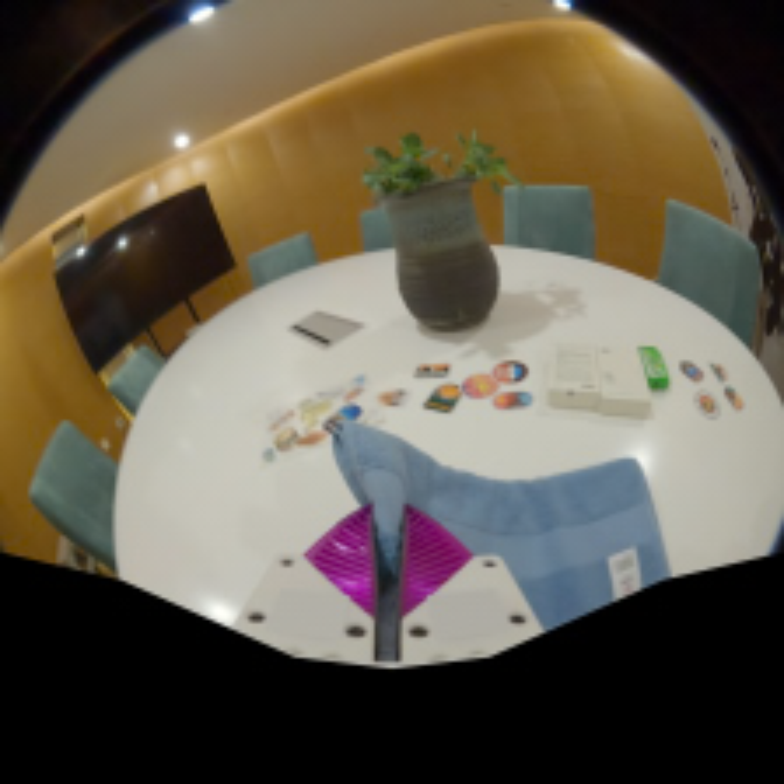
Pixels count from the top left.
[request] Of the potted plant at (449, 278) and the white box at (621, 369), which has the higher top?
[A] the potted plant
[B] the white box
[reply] [A]
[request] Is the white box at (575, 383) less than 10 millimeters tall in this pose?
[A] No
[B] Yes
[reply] [A]
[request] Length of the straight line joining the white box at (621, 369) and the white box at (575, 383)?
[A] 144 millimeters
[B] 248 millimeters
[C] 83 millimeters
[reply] [C]
